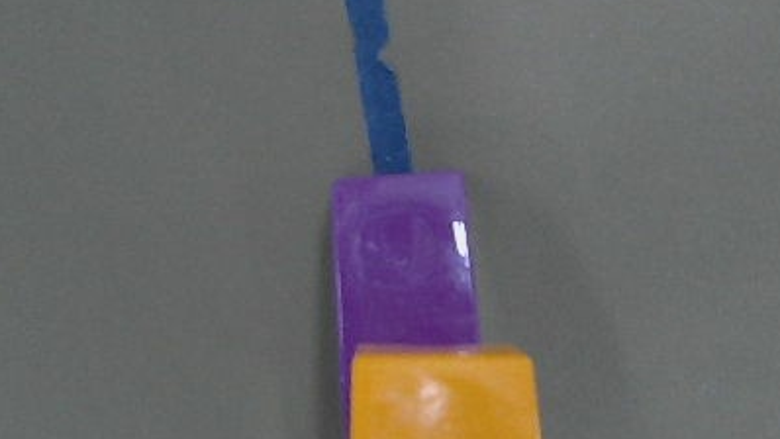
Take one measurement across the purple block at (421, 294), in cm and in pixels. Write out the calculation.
True span: about 3.0 cm
Edge pixels: (338, 299), (473, 291)
Apparent span = sqrt((473 - 338)^2 + (299 - 291)^2) = 135 px
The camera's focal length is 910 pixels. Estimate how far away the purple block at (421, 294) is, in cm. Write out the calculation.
Distance = focal length * true span / apparent span = 910 * 3.0 / 135 = 20.2 cm
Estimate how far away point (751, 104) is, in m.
0.226
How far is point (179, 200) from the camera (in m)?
0.231
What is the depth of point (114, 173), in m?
0.232
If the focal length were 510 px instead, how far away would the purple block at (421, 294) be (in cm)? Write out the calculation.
Distance = focal length * true span / apparent span = 510 * 3.0 / 135 = 11.3 cm
